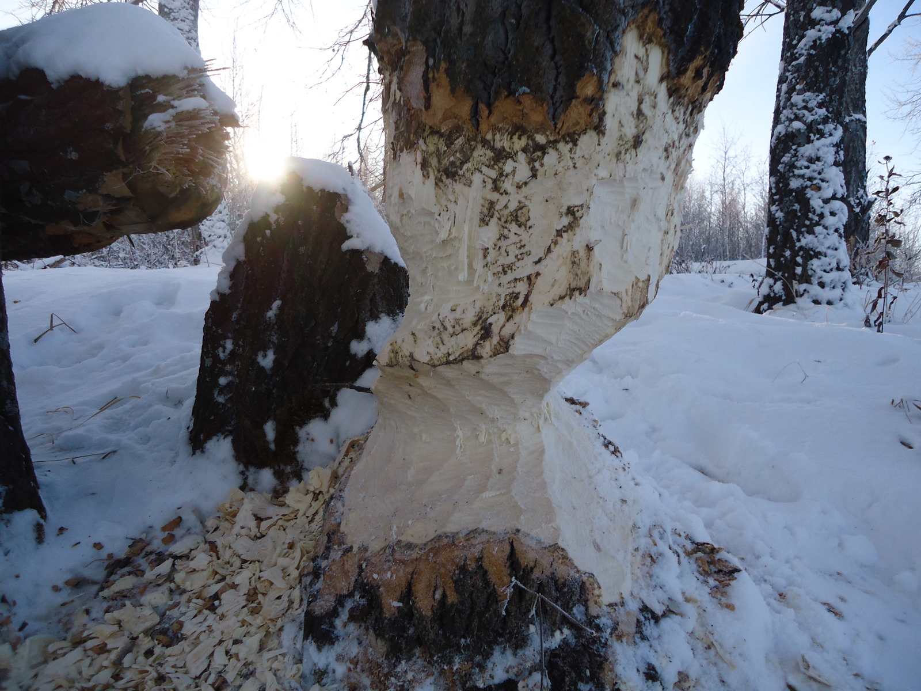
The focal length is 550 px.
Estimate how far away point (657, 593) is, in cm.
76.8
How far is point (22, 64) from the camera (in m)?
0.828
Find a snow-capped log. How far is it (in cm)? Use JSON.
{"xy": [296, 316], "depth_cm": 105.8}
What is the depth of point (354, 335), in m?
1.079
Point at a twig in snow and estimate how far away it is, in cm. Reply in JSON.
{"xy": [551, 604], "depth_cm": 71.3}
